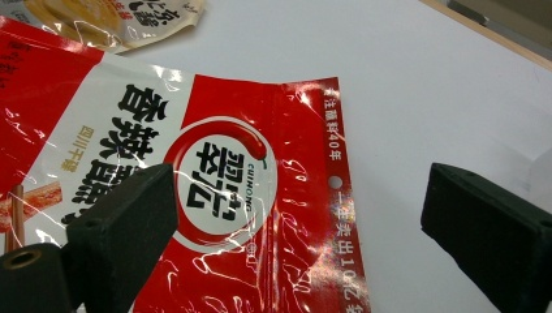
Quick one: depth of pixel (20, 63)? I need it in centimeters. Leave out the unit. 14.7
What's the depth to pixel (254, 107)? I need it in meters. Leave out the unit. 0.191
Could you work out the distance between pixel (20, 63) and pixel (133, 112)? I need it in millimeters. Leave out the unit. 58
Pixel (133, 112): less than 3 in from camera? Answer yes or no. no
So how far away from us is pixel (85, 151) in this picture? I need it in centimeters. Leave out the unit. 14.3
